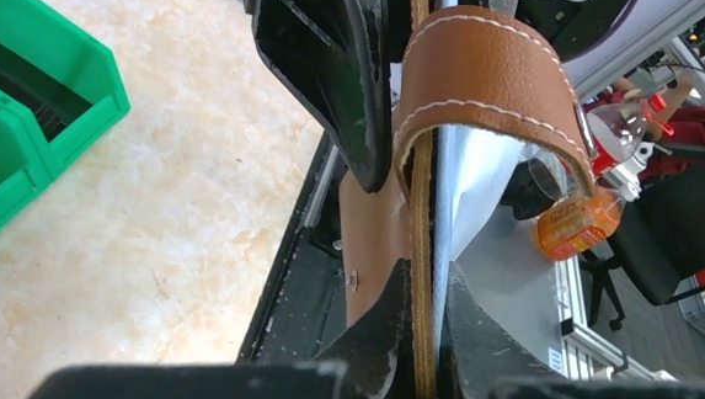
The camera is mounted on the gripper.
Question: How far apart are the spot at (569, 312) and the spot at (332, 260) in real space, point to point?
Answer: 52.2 cm.

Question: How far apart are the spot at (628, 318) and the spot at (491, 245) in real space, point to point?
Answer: 252.6 cm.

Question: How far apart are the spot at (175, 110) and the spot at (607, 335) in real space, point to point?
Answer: 266.3 cm.

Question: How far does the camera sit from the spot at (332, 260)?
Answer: 67.4 cm.

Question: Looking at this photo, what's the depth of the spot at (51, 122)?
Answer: 52.3 cm.

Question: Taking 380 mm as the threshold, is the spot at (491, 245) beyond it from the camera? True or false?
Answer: True.

